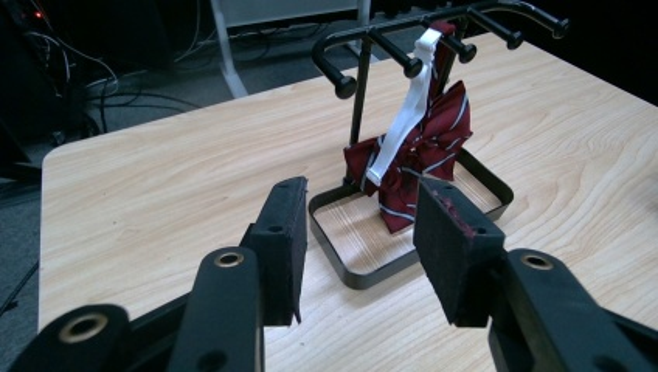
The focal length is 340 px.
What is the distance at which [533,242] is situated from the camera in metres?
0.34

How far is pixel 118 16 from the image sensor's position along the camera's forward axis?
136.6 cm

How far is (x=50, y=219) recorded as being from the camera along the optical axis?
1.132 feet

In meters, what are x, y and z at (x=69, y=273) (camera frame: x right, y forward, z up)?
(-0.239, 0.306, -0.080)

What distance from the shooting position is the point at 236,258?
7.1 centimetres

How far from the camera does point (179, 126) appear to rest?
1.478 ft

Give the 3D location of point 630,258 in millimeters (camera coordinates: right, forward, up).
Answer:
(297, 329, -71)

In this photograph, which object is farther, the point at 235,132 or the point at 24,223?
the point at 24,223

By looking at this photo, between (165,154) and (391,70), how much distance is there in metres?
0.37

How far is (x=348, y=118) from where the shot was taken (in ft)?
1.54

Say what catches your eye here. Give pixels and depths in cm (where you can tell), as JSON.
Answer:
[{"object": "black hook rack", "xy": [467, 51], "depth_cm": 21.2}, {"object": "dark red striped bow tie", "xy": [422, 158]}]

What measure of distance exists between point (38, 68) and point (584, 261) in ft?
5.35

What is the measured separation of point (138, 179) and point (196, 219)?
98 mm

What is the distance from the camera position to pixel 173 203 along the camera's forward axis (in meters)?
0.36

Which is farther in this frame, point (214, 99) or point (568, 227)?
point (214, 99)

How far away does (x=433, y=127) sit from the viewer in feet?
1.02

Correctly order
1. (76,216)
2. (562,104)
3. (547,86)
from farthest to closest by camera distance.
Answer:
(547,86)
(562,104)
(76,216)

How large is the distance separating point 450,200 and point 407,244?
247 millimetres
